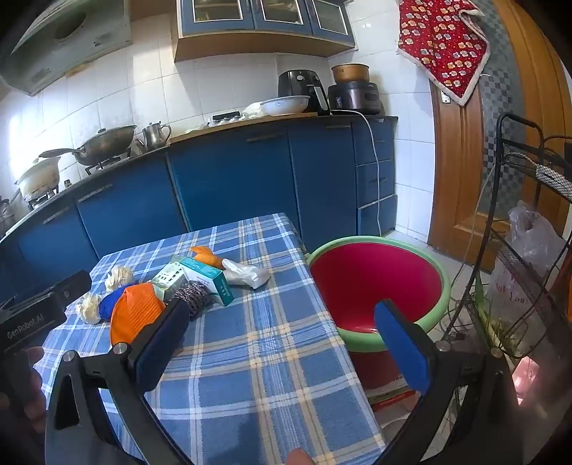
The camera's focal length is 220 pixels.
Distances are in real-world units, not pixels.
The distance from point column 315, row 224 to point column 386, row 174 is 592 mm.
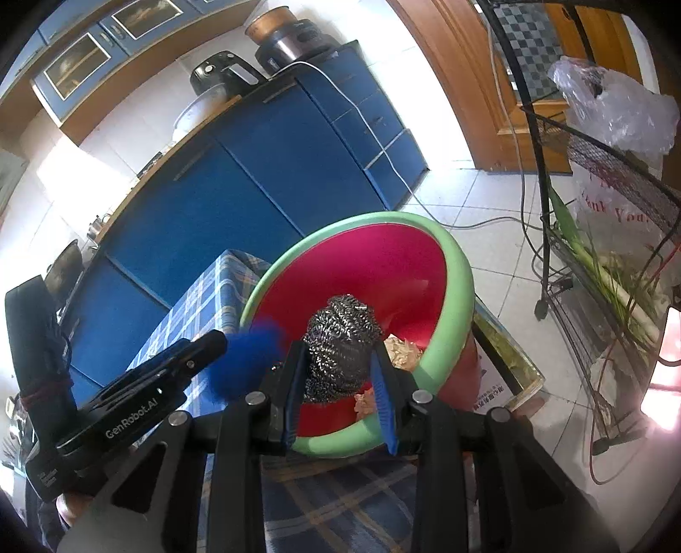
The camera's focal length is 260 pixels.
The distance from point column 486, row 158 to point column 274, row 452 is 1214 mm.
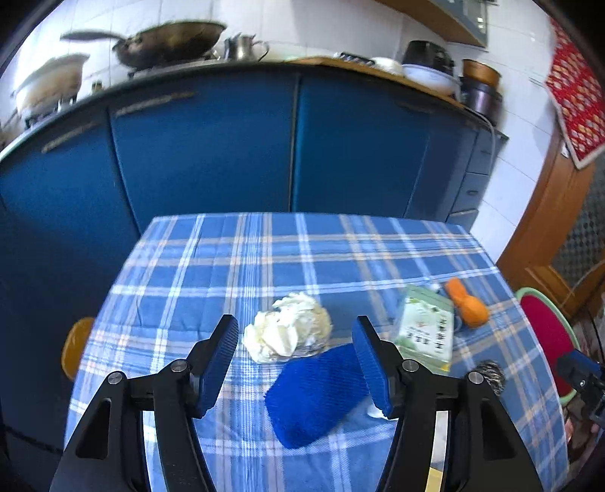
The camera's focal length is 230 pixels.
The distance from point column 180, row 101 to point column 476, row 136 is 1075 mm.
